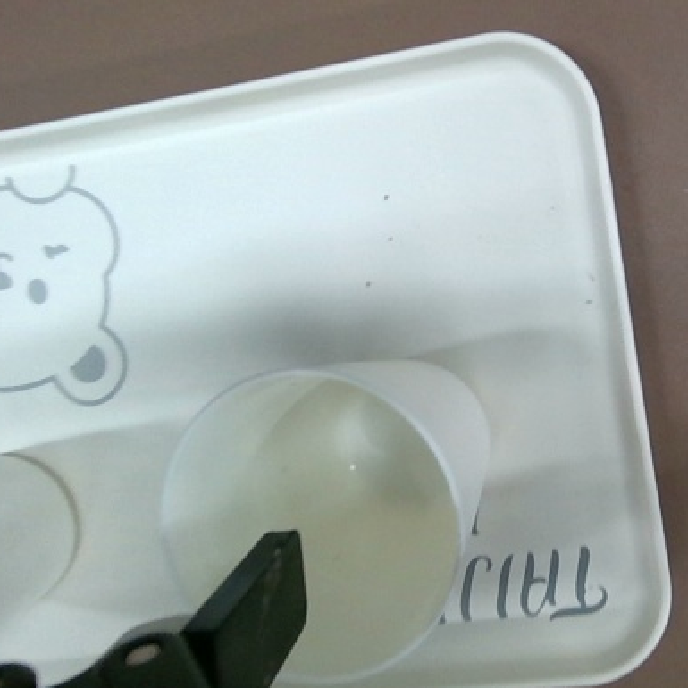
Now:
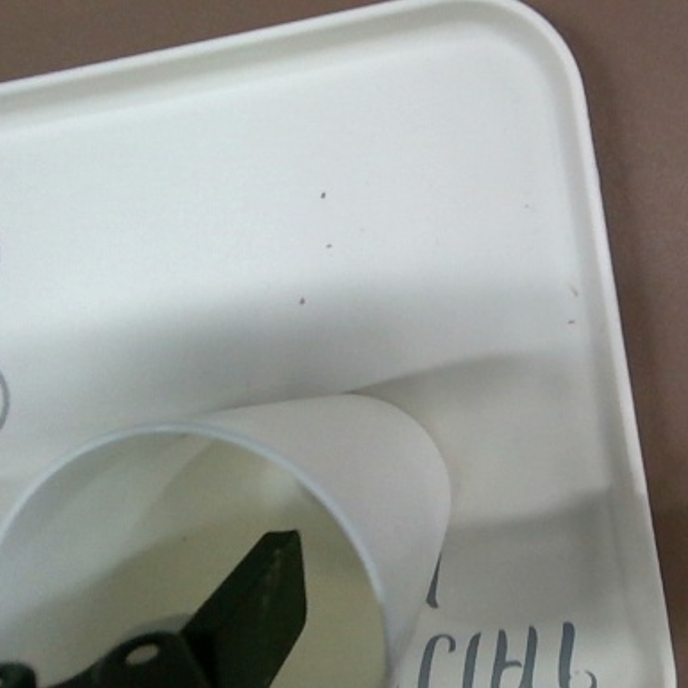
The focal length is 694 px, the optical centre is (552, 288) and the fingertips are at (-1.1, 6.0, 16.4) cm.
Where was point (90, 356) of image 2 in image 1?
[193, 328]
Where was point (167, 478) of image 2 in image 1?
[270, 424]
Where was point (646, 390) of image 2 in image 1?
[648, 357]
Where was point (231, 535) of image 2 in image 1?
[316, 469]
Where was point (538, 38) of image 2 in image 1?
[564, 72]
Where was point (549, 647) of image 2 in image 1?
[568, 566]
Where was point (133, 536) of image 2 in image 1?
[246, 471]
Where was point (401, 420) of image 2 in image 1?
[450, 381]
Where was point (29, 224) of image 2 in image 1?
[143, 220]
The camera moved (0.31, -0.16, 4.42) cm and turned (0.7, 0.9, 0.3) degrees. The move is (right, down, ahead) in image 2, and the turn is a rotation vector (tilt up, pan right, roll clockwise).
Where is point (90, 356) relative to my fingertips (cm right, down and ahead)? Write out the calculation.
Same point in image 1: (193, 328)
Lens distortion: small
With the camera's turn undone = (193, 328) rotated by (-0.7, -0.9, -0.3) degrees = (179, 339)
Disparity in x = 179 - 90 = 89 px
Pixels from centre = 179 - 552 = -373 px
Depth = (focal length * move right - pixels from centre * move ahead) / disparity = (694 * 0.31 - (-373) * 4.42) / 89 = (215.14 - (-1648.66)) / 89 = 1863.8 / 89 = 20.9 cm
Right of the camera ~ -14.1 cm
Down from the camera ~ 2.1 cm
Offset = (right, down, depth) - fingertips = (-14.1, 2.1, 20.9) - (-1.1, 6.0, 16.4) = (-13.0, -3.9, 4.5) cm
Would closing now pinch that exact spot? no
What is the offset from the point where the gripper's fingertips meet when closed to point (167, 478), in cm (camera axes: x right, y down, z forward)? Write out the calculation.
Same point in image 1: (270, 424)
Lens distortion: small
With the camera's turn undone = (270, 424) rotated by (-0.7, -0.9, -0.3) degrees = (257, 435)
Disparity in x = 257 - 167 = 90 px
Pixels from centre = 257 - 552 = -295 px
Depth = (focal length * move right - pixels from centre * move ahead) / disparity = (694 * 0.31 - (-295) * 4.42) / 90 = (215.14 - (-1303.9)) / 90 = 1519.04 / 90 = 16.9 cm
Right of the camera = (x - centre x) * depth / focal length = (167 - 552) * 16.9 / 694 = -9.4 cm
Down from the camera = (y - centre y) * depth / focal length = (478 - 288) * 16.9 / 694 = 4.6 cm
Offset = (right, down, depth) - fingertips = (-9.4, 4.6, 16.9) - (-1.1, 6.0, 16.4) = (-8.3, -1.4, 0.5) cm
Would closing now pinch that exact spot? no
